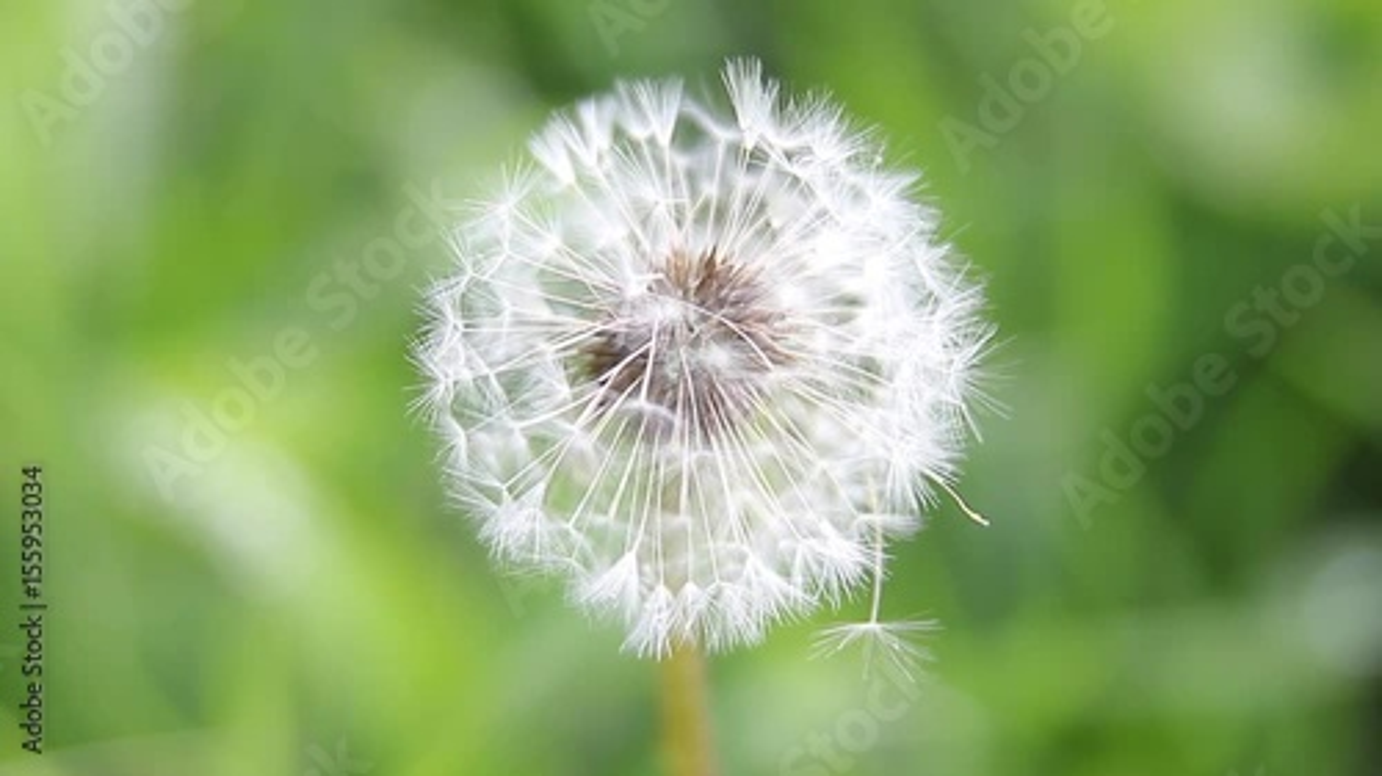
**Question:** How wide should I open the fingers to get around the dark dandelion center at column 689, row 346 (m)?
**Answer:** 0.015 m

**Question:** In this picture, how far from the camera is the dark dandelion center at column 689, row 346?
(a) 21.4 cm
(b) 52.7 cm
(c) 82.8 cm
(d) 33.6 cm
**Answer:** a

